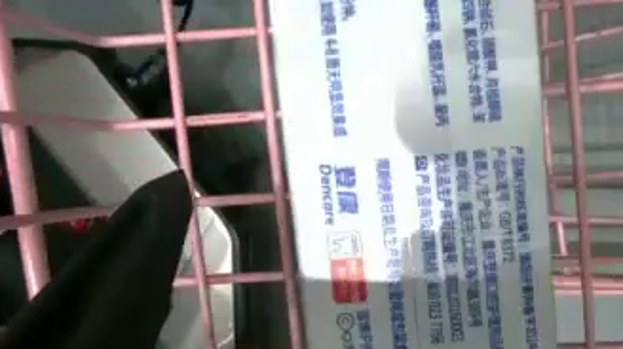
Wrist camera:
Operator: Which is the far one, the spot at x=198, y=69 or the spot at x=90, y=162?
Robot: Looks like the spot at x=198, y=69.
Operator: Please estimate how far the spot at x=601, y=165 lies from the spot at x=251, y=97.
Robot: About 439 mm apart.
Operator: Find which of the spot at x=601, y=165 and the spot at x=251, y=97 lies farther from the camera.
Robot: The spot at x=251, y=97, I'd say.
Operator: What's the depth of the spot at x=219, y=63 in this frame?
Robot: The camera is 831 mm from the spot at x=219, y=63.
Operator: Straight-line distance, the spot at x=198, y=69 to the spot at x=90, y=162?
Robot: The distance is about 222 mm.
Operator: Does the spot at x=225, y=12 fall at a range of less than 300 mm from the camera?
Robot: nope
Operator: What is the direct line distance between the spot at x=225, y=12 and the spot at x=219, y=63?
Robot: 67 mm or so.
